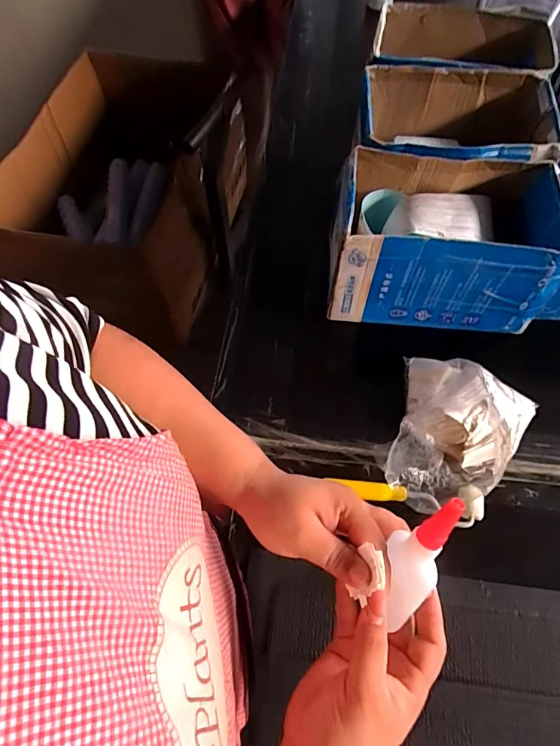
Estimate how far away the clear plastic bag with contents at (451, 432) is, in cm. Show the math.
Edges: (483, 367), (410, 507)
Physical size ≈ 18.0 cm
Apparent size = √((483 - 410)² + (507 - 367)²) = 158 px
Focal length ≈ 440 px
Depth = focal length · physical size / apparent size = 440 · 18.0 / 158 = 50.1 cm
